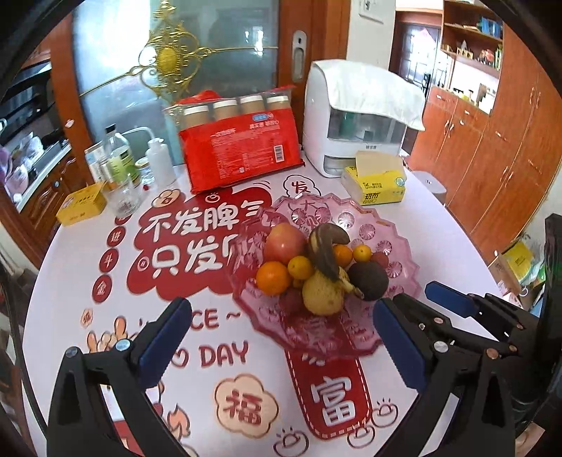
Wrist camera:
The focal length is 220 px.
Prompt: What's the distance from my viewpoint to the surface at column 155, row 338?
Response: Estimated at 0.071 metres.

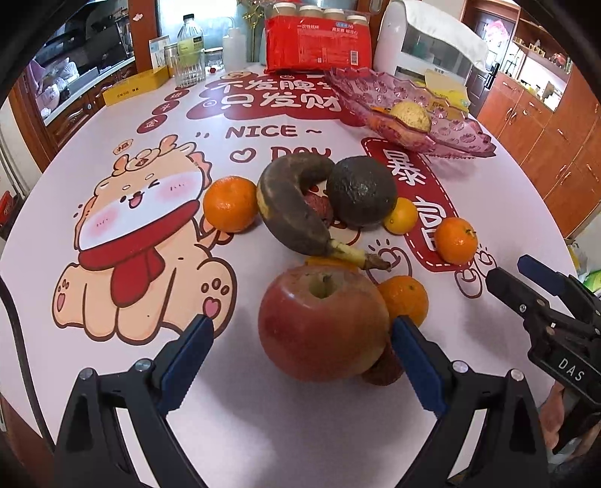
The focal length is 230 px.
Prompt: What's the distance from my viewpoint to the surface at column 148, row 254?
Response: Estimated at 0.167 metres.

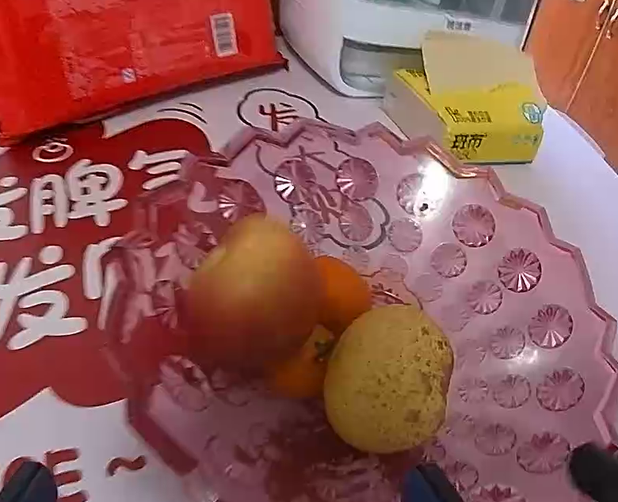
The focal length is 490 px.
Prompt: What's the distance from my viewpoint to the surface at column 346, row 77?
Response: Estimated at 0.470 metres.

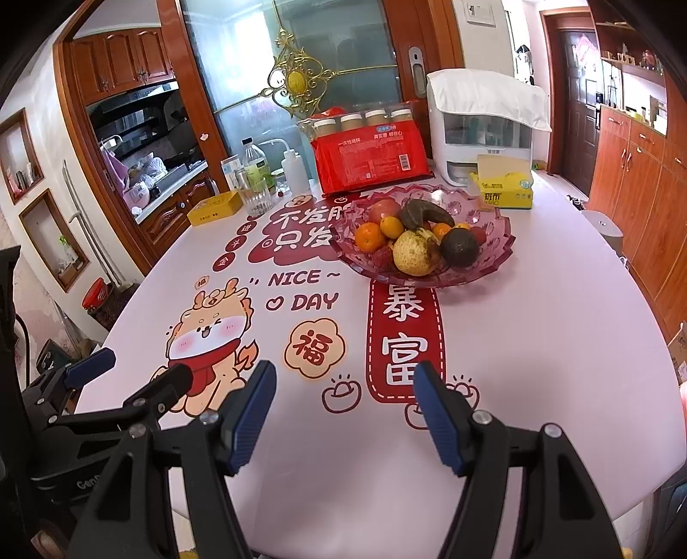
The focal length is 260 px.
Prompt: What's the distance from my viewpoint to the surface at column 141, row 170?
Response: Estimated at 1.273 metres.

